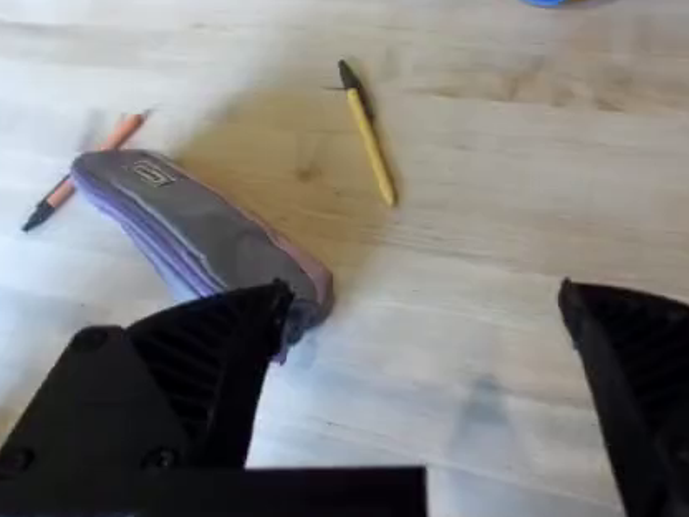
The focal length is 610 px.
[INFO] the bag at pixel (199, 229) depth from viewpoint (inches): 16.9
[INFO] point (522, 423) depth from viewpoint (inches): 16.0
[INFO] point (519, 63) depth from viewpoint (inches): 19.0
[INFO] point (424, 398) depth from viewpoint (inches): 17.1
